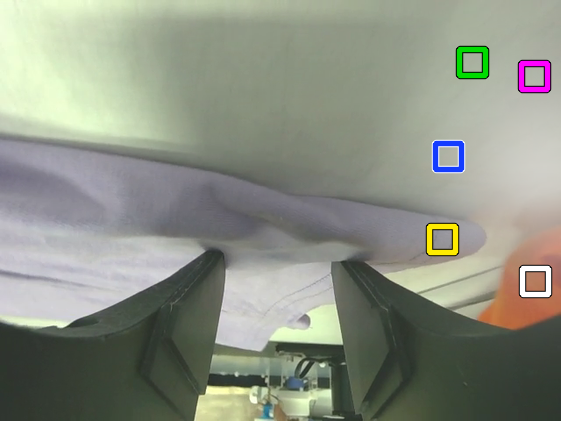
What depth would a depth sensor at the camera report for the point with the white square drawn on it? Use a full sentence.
In this image, the depth of the point with the white square drawn on it is roughly 10.6 cm.
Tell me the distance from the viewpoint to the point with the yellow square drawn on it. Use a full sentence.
The range from the camera to the point with the yellow square drawn on it is 11.9 cm.
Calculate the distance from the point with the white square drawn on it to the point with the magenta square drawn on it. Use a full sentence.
The 3D distance between the point with the white square drawn on it and the point with the magenta square drawn on it comes to 6.8 cm.
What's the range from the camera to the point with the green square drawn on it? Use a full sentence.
The point with the green square drawn on it has a depth from the camera of 6.6 cm.
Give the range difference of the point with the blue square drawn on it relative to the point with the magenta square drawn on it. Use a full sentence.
The point with the blue square drawn on it sits deeper in the scene than the point with the magenta square drawn on it, by 2.2 cm.
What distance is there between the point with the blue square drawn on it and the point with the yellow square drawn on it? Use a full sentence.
The estimated distance from the point with the yellow square drawn on it to the point with the blue square drawn on it is 3.9 cm.
